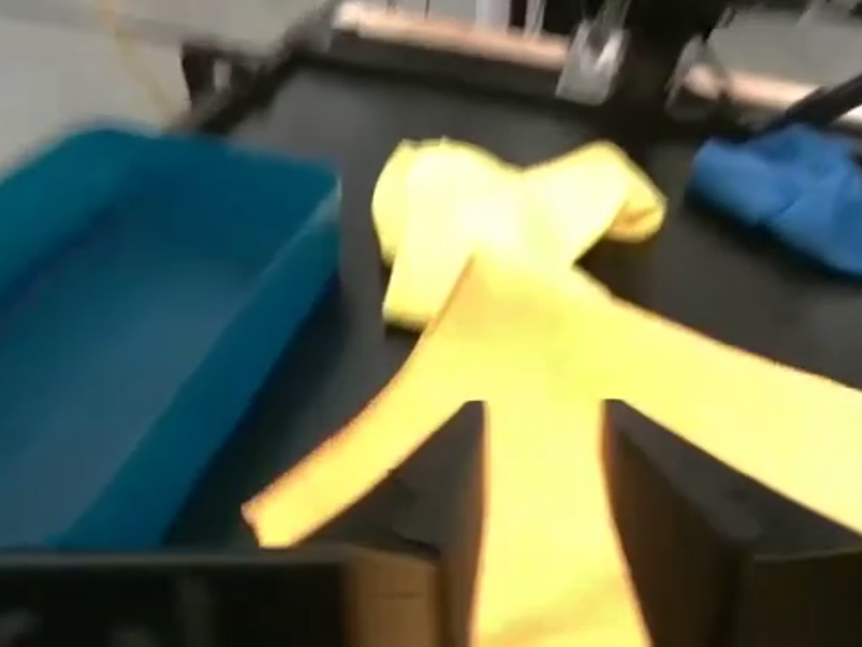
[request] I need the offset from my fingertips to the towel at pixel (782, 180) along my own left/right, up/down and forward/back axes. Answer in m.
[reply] 0.221 to the right, then 0.009 up, then 0.383 forward
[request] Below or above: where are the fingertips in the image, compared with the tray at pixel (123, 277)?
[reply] below
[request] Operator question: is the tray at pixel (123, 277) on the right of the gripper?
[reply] no
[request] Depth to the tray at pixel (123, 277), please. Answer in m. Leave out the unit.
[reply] 0.374
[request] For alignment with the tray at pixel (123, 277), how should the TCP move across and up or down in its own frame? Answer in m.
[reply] 0.251 to the left, then 0.041 down
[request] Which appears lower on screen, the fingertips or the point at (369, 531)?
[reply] the point at (369, 531)
